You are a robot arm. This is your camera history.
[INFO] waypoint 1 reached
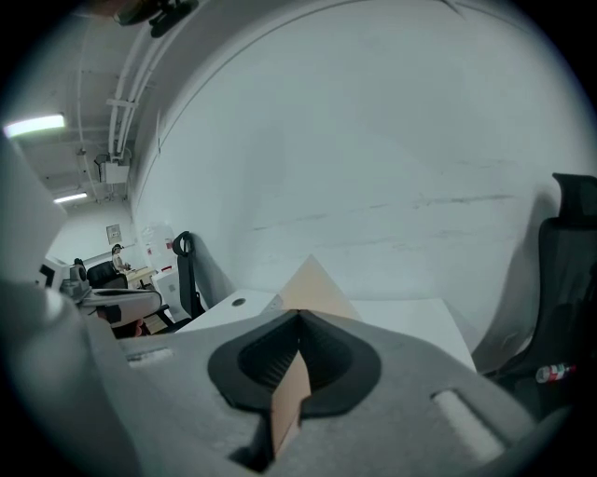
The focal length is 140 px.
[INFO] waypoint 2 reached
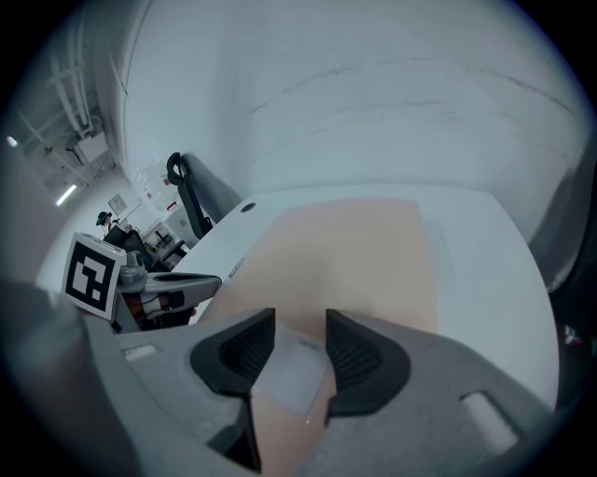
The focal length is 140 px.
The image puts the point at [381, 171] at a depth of 342 mm.
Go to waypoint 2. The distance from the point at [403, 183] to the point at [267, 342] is 458 mm.
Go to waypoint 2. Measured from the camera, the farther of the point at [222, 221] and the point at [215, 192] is the point at [215, 192].
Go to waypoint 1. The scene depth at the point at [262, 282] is 666 mm.
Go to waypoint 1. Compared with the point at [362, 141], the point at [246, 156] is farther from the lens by 189 mm.
